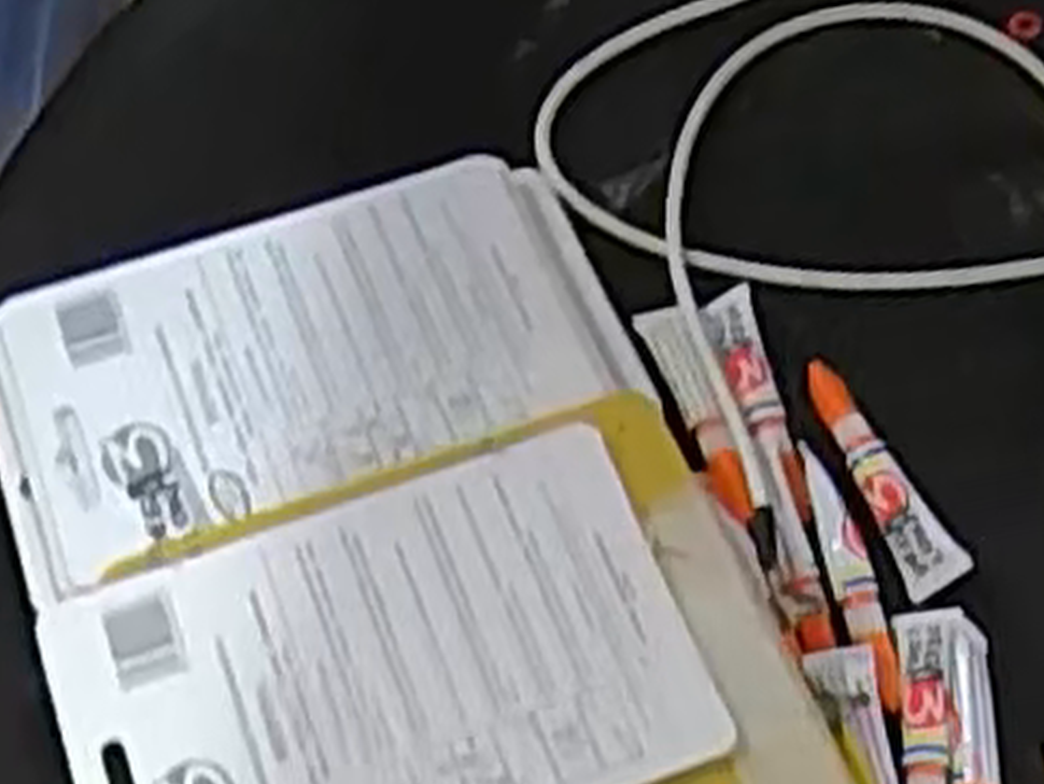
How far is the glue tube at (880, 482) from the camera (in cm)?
51.7
